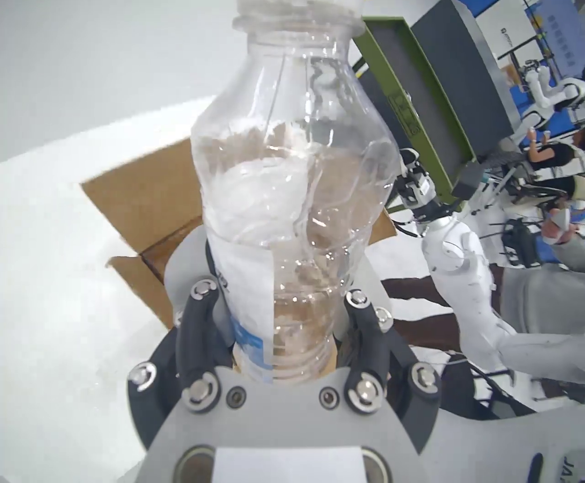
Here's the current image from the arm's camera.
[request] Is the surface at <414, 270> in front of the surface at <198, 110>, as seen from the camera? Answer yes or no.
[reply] no
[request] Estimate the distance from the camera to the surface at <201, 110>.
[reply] about 52.7 cm
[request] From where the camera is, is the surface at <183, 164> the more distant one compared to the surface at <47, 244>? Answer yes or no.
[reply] no
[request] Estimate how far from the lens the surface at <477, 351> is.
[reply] about 52.0 cm
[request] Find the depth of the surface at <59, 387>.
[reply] about 33.8 cm
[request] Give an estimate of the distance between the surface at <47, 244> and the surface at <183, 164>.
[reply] about 32.5 cm
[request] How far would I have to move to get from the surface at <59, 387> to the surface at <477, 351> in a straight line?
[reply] about 90.0 cm
